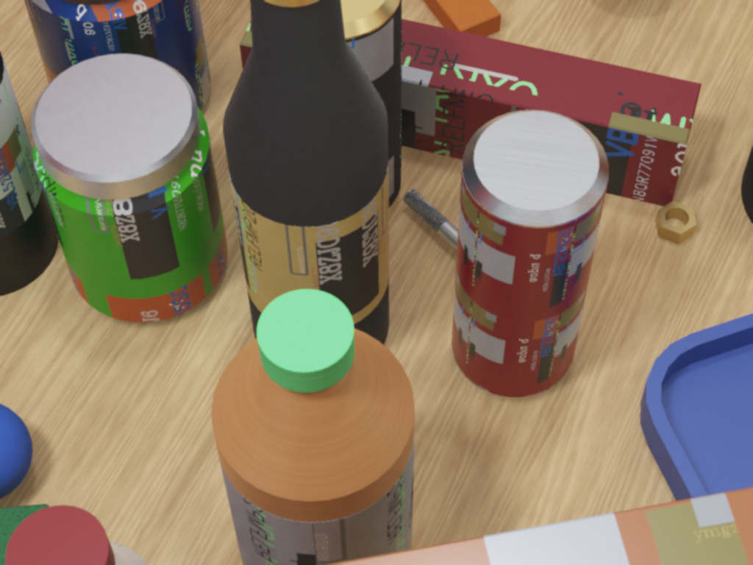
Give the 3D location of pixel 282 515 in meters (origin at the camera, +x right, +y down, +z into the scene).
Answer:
(-0.032, 0.078, 0.502)

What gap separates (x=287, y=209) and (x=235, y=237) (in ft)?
0.491

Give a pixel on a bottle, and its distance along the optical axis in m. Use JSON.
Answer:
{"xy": [315, 438], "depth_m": 0.479}

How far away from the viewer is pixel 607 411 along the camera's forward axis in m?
0.636

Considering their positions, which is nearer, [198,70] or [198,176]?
[198,176]

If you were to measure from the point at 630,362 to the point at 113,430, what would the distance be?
0.731 ft

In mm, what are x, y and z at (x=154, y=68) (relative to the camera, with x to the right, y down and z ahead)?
(-89, -86, 604)

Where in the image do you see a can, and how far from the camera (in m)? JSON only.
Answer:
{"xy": [525, 249], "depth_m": 0.543}

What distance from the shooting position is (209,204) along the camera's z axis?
2.046ft

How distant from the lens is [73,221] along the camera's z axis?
60.1 cm

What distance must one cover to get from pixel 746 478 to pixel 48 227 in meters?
0.320

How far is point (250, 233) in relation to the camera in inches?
22.45

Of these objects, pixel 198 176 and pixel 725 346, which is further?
pixel 725 346

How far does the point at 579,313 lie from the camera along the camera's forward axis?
1.976 feet

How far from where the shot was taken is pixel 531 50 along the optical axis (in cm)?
68.3

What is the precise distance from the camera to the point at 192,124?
1.935ft

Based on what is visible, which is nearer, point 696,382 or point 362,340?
point 362,340

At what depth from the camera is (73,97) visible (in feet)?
1.957

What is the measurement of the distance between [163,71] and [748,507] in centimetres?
31.6
